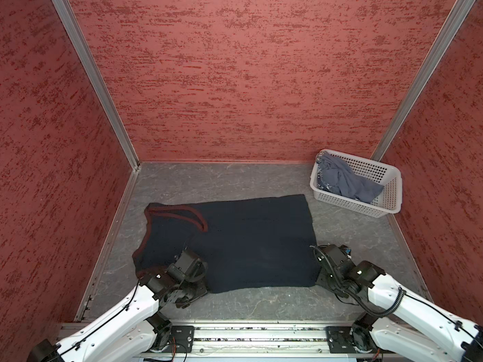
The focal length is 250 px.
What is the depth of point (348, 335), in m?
0.756
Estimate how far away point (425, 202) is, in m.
0.924
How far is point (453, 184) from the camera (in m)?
0.803
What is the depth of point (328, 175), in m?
1.043
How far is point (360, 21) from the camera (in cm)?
79.6
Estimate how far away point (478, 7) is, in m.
0.729
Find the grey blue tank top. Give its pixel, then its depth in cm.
(333, 175), 103.8 cm
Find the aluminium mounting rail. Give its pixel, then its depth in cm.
(225, 337), 76.6 cm
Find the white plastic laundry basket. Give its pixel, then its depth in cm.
(343, 181), 104.5 cm
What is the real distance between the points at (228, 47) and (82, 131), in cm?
58.7
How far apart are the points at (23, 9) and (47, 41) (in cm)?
8.8
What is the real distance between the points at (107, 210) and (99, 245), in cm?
14.4
